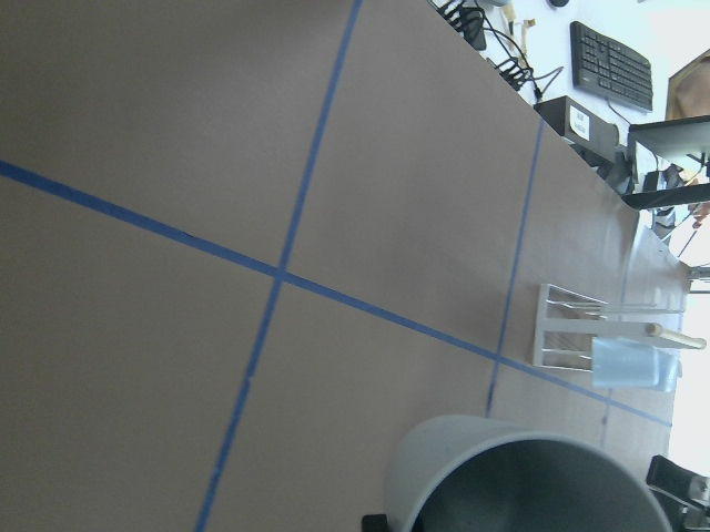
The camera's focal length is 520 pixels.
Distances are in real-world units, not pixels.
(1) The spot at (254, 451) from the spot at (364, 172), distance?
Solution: 31.1 cm
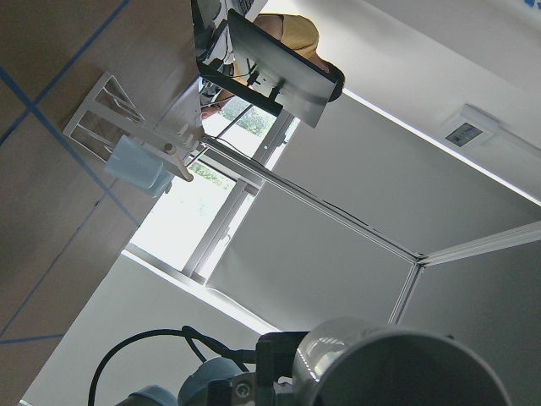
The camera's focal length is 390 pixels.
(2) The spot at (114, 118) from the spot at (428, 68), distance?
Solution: 214.5 cm
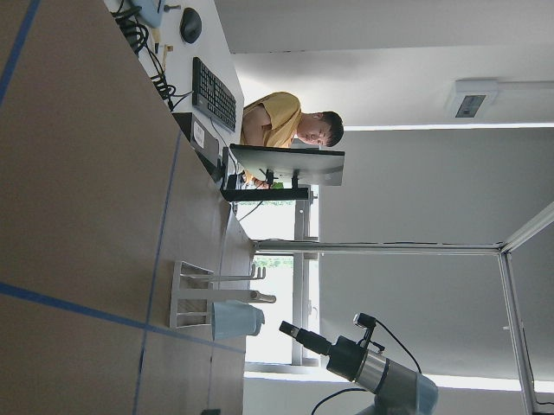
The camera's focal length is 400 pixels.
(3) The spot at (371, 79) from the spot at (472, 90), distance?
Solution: 61.1 cm
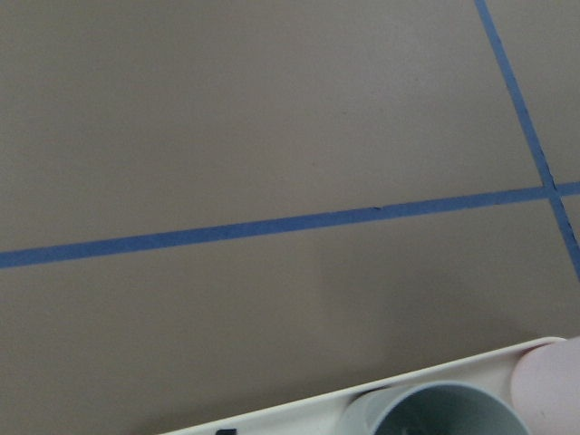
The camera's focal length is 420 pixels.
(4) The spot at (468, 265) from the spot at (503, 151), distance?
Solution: 9.6 cm
